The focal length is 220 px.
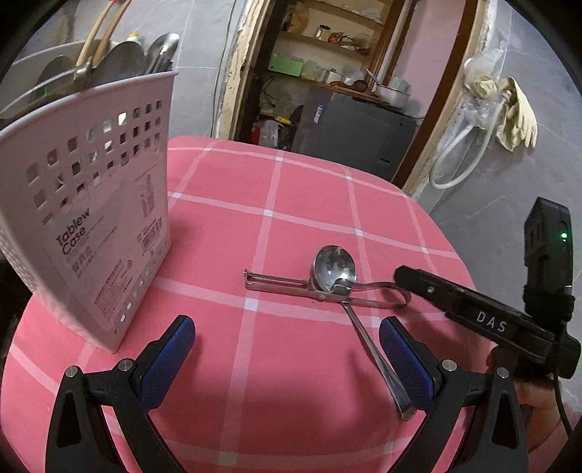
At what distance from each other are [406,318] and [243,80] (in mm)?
709

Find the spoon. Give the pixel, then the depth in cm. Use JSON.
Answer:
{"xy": [334, 271], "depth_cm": 18.0}

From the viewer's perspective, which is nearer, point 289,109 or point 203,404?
point 203,404

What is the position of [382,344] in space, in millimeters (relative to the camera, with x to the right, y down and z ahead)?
(50, 48, 103)

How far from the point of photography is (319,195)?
0.860ft

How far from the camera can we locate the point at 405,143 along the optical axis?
95.4 centimetres

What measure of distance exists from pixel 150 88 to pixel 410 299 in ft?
0.80

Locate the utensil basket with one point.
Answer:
(91, 204)

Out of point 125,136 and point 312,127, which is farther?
point 312,127

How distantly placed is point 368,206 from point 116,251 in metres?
0.27

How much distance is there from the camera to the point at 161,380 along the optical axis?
6.8 cm

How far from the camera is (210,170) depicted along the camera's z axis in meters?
0.25

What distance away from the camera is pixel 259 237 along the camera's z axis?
203mm

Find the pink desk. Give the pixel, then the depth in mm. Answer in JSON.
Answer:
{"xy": [298, 204], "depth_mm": 246}

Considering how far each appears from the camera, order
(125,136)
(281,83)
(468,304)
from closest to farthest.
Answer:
1. (125,136)
2. (468,304)
3. (281,83)

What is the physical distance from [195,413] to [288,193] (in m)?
0.23

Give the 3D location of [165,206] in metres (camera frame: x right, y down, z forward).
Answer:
(-0.085, -0.032, 0.138)

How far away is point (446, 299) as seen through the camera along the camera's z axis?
11.3cm

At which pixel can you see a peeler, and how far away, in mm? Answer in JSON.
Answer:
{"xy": [323, 295], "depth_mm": 170}

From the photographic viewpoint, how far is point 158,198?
0.404ft

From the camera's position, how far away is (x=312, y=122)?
1.01m
